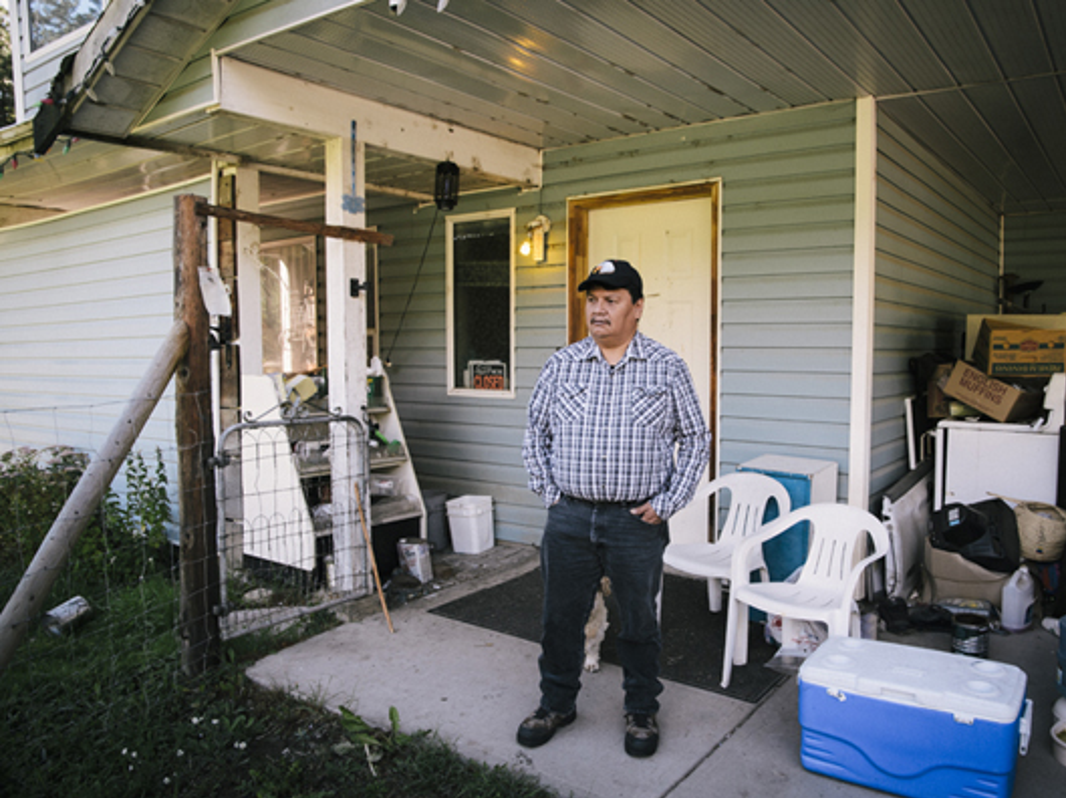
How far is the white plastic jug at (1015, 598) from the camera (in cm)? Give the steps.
Edges: (1022, 564), (1017, 631)
True size ≈ 35.7 cm
Size in the image = √((1022 − 1017)² + (631 − 564)²) = 67 px
Focal length ≈ 780 px
Depth = focal length × true size ÷ size in the image = 780 × 35.7 ÷ 67 = 415.6 cm
